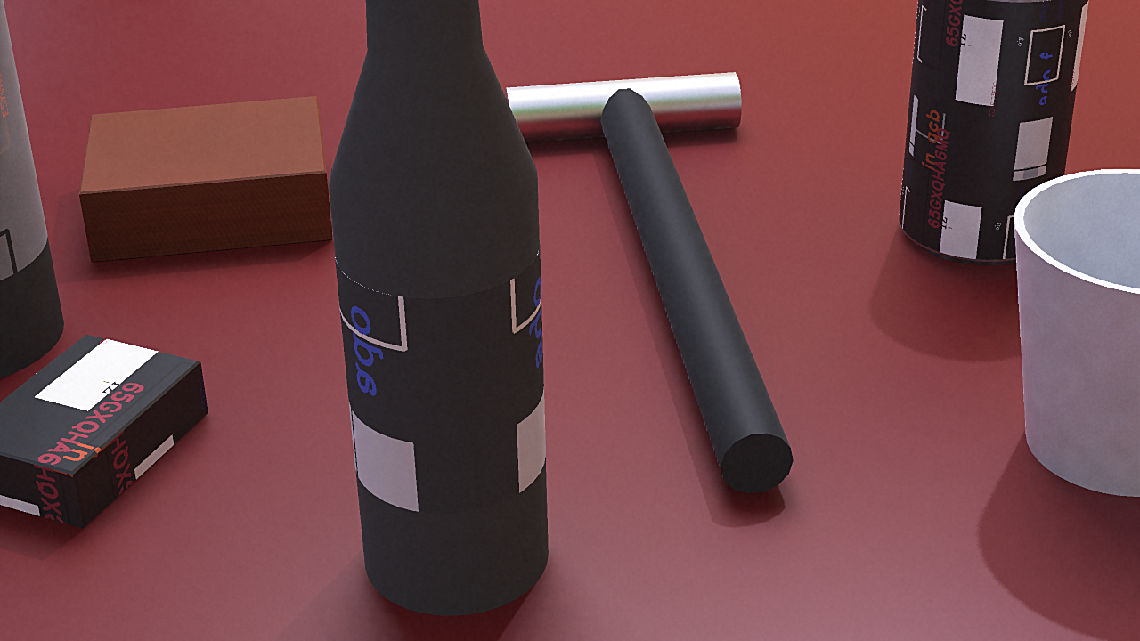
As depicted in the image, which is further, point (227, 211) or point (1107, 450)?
point (227, 211)

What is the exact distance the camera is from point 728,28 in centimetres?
97.4

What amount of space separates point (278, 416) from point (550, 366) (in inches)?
4.12

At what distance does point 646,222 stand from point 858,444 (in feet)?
0.50

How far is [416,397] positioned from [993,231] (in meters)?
0.31

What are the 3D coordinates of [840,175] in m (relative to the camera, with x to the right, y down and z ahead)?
(0.124, -0.066, 0.818)

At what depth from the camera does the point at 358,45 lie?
0.96 metres

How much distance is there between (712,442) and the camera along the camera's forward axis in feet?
2.01

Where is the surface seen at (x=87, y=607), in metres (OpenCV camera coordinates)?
(-0.153, 0.091, 0.566)

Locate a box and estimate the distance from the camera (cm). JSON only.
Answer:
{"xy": [93, 426], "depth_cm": 61.1}

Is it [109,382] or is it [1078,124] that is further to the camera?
[1078,124]

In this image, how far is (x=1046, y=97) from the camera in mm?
704

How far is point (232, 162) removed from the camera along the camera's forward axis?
763mm

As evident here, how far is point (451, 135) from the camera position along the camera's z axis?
485 millimetres

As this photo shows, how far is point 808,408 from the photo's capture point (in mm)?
656

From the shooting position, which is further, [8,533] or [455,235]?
[8,533]

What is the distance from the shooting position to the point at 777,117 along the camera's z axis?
87.3 cm

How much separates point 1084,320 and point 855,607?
0.12 m
